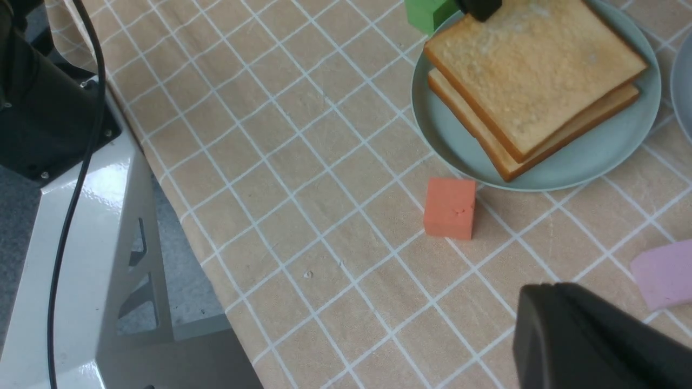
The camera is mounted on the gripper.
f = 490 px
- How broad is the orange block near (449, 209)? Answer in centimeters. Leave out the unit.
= 3.4
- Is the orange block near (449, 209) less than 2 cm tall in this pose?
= no
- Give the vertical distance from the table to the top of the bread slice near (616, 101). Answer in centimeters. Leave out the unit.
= 2.0
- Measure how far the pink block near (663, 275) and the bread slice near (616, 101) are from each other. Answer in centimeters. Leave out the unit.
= 13.7
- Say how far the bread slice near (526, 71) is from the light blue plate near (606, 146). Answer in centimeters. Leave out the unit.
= 8.5
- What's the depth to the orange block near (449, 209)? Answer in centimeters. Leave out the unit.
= 35.2
